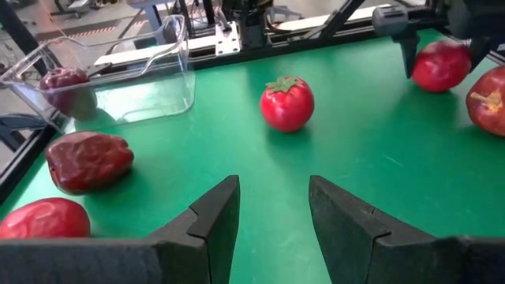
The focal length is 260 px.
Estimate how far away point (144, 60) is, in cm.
55.9
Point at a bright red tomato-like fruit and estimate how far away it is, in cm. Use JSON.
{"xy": [443, 66], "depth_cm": 32.3}
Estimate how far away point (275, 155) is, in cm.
31.4
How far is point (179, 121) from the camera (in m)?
0.394
